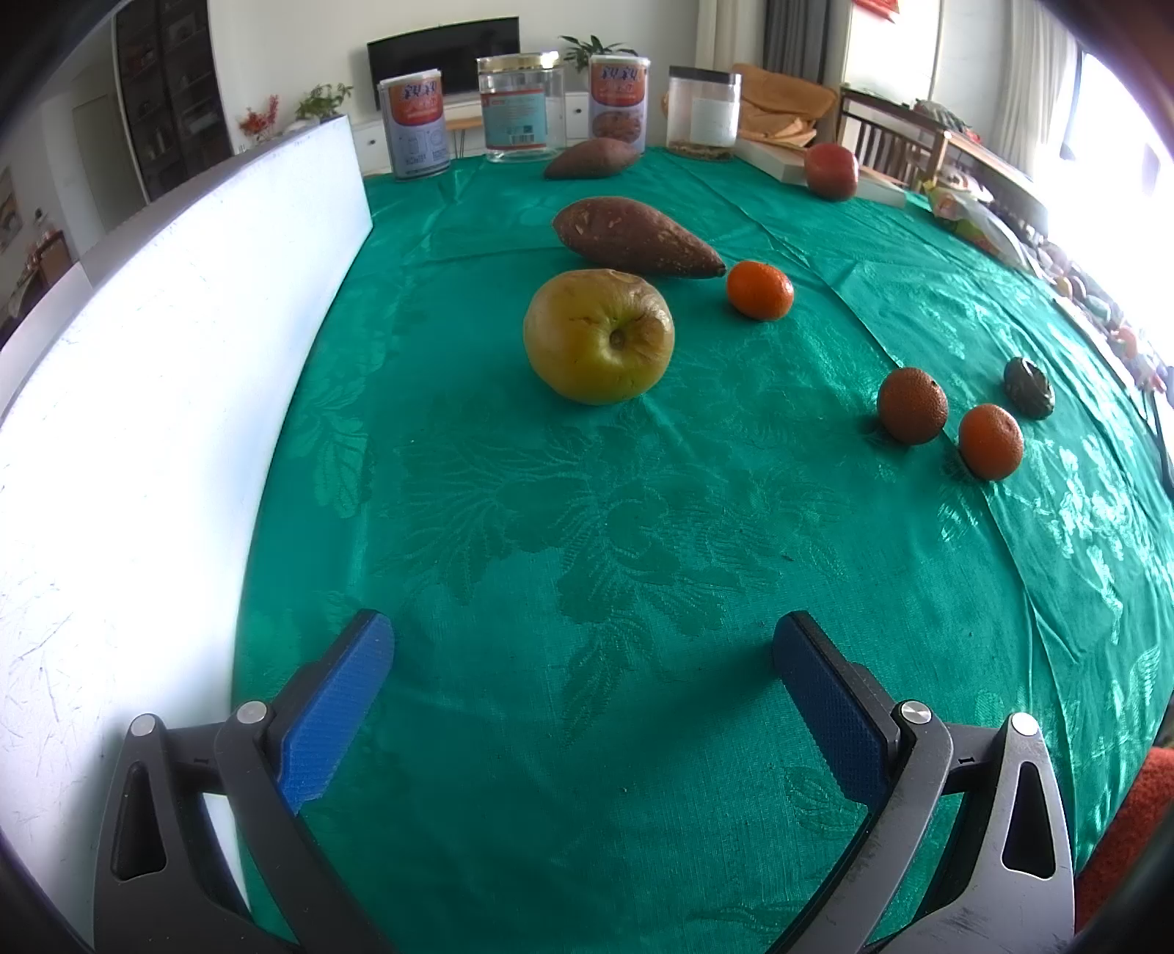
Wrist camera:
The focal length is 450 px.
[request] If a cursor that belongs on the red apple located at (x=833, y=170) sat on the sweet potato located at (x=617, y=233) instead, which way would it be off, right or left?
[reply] left
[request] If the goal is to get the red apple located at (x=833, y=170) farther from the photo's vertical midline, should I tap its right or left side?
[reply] left
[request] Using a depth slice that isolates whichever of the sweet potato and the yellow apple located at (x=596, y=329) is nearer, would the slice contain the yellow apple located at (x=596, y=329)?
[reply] yes
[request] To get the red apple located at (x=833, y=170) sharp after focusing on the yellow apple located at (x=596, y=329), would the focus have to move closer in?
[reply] no
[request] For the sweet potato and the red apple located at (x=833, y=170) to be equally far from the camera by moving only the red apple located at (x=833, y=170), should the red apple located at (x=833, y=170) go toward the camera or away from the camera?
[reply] toward the camera
